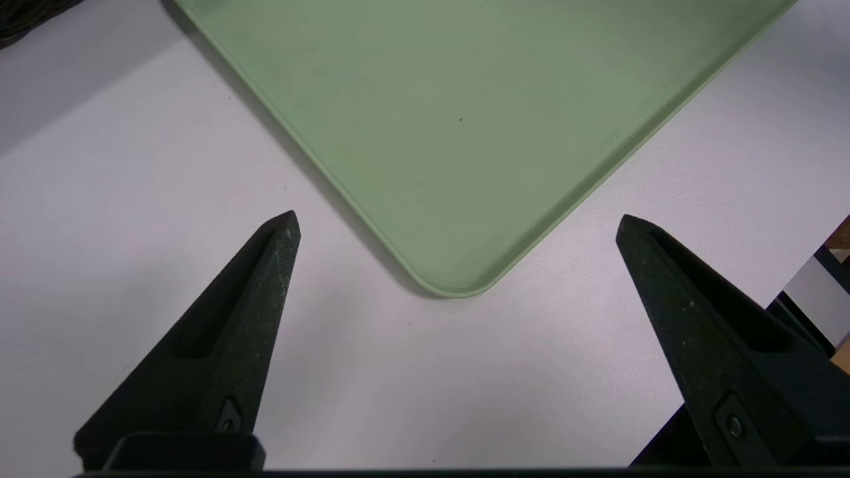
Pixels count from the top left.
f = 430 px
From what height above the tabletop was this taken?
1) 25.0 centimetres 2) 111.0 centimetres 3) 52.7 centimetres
1

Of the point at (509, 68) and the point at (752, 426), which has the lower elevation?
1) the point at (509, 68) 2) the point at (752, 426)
1

